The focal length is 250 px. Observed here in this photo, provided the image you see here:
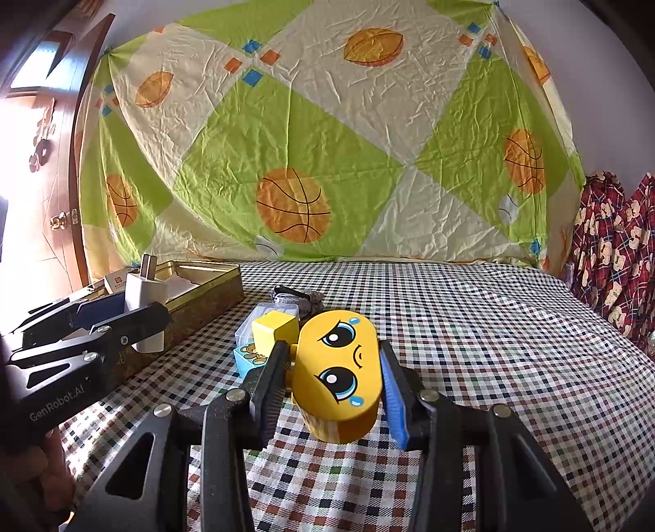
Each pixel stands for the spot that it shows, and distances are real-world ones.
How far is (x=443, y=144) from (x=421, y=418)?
20.76 inches

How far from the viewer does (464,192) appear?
45.5 centimetres

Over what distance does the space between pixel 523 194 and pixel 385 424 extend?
57.8cm

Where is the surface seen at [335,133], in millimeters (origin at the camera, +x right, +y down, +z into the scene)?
(10, -295, 437)

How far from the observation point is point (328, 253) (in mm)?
535

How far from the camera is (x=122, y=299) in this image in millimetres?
134

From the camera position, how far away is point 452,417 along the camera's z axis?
62 mm

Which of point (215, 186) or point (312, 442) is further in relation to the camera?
point (215, 186)

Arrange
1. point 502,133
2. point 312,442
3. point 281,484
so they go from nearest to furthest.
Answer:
point 281,484
point 312,442
point 502,133

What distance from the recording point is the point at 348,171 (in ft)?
1.519

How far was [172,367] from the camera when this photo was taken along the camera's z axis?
0.680 ft

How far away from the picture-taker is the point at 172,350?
0.237 meters

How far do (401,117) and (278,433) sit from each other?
54.4cm

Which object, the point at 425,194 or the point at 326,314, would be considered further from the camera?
the point at 425,194

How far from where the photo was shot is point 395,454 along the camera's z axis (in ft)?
0.428

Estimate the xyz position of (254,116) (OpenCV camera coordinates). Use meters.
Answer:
(-0.161, -0.349, 0.428)

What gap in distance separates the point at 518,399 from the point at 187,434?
0.232 m

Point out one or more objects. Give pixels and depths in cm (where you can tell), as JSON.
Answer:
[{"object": "yellow crying-face block", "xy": [337, 376], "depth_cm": 9.9}, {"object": "clear plastic box", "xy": [248, 327]}, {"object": "blue brick", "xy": [249, 358], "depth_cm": 18.8}, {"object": "dark band", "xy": [298, 294]}]
